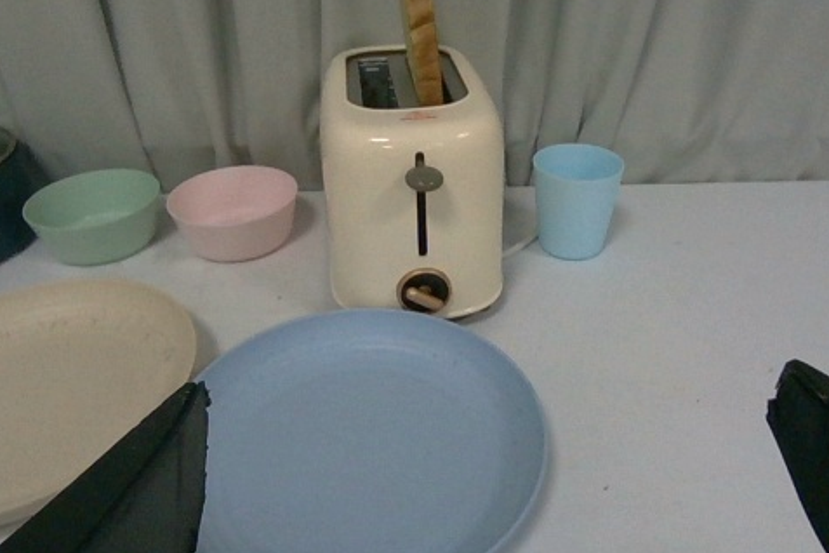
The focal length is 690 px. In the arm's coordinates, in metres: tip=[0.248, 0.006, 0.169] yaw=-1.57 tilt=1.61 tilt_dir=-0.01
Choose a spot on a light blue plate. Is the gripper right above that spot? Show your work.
Light blue plate: at (362, 451)
Spot straight below the gripper: below the picture
Error right in the picture ≈ -0.041 m
Error up in the picture ≈ 0.231 m
Picture right, in the arm's axes = (cos(yaw), sin(yaw)) = (cos(-1.57), sin(-1.57)) = (0.001, -1.000)
Picture up, in the arm's axes = (-sin(yaw), cos(yaw)) = (1.000, 0.001)
Move = error right × picture right + error up × picture up = -0.041 × (0.001, -1.000) + 0.231 × (1.000, 0.001) = (0.231, 0.041) m
Target = tip + move = (0.248, 0.006) + (0.231, 0.041) = (0.479, 0.047) m
Length of the move = √(0.231² + 0.041²) = 0.235 m
Lined up (within 0.02 m)? 0.235 ≥ 0.02, so no
